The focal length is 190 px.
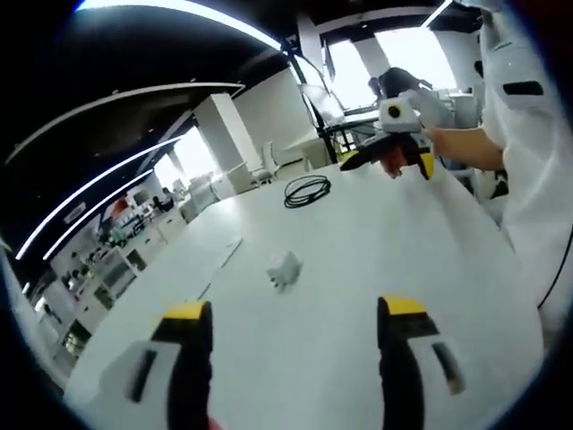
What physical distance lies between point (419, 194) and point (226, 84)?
14.912ft

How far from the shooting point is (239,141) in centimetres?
405.9

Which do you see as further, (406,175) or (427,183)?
(406,175)

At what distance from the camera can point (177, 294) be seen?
15.50 inches

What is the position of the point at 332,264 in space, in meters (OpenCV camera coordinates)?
(0.069, 0.081, 0.293)

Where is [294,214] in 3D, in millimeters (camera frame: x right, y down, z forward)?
(12, 0, 514)

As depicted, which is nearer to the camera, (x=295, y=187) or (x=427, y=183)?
(x=427, y=183)

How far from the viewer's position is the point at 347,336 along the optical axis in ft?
0.58

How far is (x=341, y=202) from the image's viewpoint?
459 millimetres

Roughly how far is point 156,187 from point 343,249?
23.161 feet

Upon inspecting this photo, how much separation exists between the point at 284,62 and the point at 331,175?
15.161 ft

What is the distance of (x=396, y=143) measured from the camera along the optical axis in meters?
0.30

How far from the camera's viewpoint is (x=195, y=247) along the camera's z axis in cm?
62.6

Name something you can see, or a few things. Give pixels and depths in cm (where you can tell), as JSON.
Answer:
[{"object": "coiled black cable", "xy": [306, 190]}, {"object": "white table", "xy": [358, 242], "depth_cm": 31.0}, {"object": "small white charger adapter", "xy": [285, 269], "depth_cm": 29.3}]

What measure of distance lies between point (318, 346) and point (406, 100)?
1.273 feet

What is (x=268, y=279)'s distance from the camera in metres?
0.33

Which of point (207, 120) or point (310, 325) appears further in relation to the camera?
point (207, 120)

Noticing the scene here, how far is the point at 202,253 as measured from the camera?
0.56 meters
